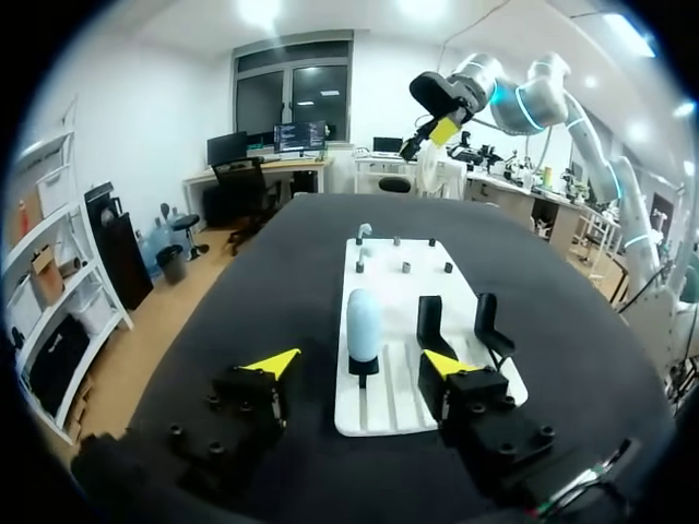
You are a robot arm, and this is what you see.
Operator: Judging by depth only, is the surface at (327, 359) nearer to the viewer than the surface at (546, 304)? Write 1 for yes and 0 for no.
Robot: 1
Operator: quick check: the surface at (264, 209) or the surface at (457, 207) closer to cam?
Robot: The surface at (457, 207).
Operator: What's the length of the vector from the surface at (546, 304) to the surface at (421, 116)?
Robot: Roughly 105.2 inches.
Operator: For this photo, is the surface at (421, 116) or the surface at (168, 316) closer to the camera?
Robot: The surface at (168, 316).
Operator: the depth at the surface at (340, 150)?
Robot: Roughly 91.3 inches.
